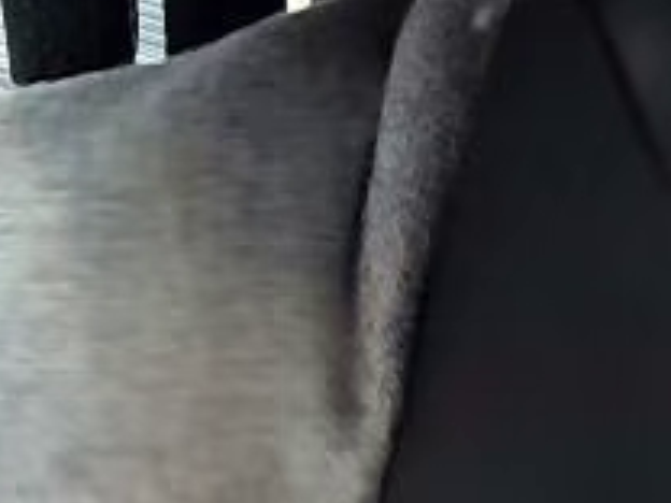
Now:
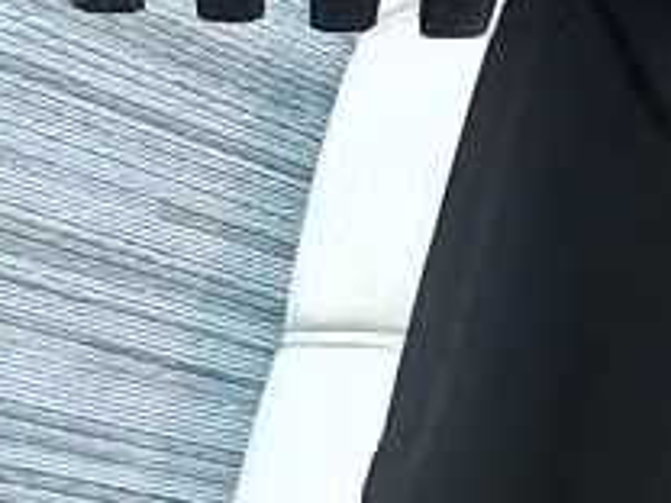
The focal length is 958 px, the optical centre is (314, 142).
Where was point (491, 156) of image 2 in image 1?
on the gripper
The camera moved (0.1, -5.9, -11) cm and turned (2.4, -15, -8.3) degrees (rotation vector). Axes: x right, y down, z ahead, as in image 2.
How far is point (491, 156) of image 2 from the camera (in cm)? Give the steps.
In image 1: it moves with the camera, so can't triangulate
Depth by eye ≈ 6.1 cm
